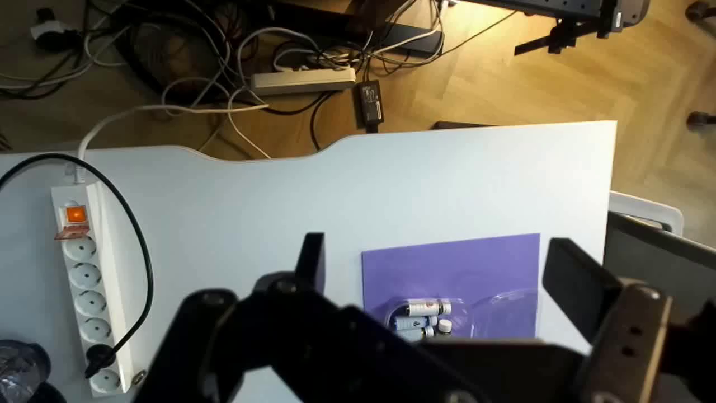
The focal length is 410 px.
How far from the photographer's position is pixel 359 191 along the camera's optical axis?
0.65 m

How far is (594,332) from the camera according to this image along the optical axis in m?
0.13

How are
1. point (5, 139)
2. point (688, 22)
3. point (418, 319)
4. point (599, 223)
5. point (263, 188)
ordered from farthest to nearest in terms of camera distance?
point (688, 22) → point (5, 139) → point (599, 223) → point (418, 319) → point (263, 188)

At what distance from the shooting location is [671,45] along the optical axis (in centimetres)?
171.3

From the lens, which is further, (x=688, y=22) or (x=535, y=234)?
(x=688, y=22)

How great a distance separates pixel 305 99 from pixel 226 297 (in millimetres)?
1410

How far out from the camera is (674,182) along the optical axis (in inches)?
73.23

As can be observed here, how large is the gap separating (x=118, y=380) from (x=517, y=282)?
0.67 meters

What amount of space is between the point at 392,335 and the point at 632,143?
2.07 meters

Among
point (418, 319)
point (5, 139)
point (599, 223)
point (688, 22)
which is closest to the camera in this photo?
point (418, 319)

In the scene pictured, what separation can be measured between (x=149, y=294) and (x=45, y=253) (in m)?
0.19

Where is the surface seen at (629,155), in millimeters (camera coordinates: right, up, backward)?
(1173, 211, -1788)

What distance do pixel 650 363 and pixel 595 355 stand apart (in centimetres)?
1.1

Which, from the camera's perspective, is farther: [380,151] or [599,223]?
[599,223]

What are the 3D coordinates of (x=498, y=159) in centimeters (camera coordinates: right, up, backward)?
(23.1, 7.4, -68.4)

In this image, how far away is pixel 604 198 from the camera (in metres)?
0.74

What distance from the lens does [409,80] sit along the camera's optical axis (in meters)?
1.54

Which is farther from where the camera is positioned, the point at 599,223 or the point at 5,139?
the point at 5,139

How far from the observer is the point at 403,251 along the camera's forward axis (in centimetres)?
68.9

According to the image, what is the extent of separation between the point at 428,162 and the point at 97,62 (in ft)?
3.94

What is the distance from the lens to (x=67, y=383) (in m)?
0.63

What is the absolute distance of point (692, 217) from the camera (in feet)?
6.30

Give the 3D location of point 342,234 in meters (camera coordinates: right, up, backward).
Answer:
(-0.029, -0.049, -0.662)
